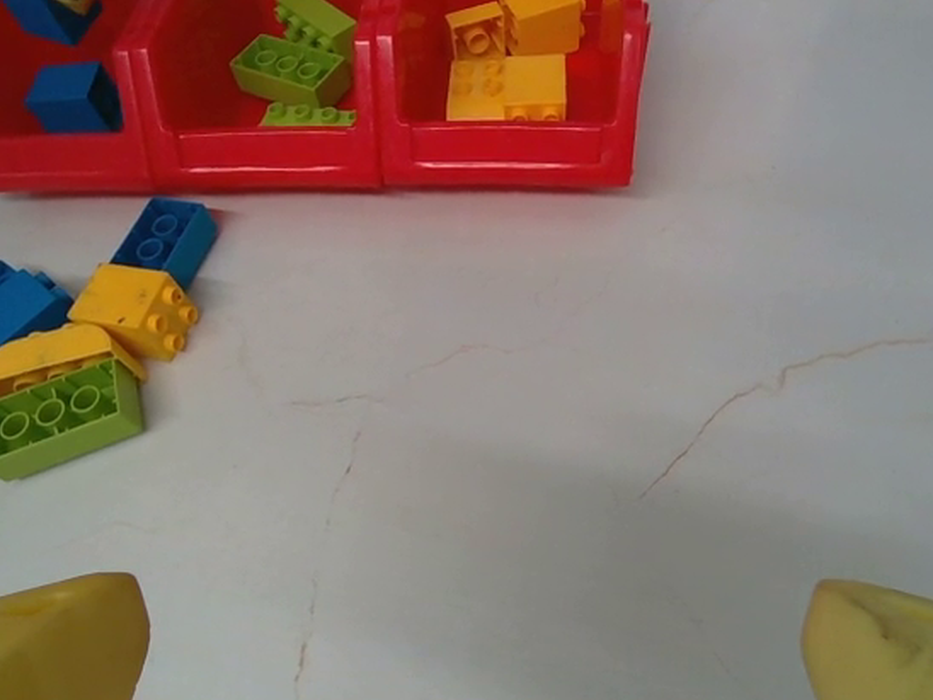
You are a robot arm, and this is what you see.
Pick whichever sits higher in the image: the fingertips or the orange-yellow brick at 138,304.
the orange-yellow brick at 138,304

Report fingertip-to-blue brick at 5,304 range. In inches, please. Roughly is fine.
12 inches

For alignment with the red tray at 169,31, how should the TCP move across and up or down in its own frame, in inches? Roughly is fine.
6 inches left, then 3 inches up

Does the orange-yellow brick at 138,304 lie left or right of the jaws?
left

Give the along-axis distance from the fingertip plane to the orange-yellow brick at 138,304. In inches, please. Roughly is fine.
8 inches

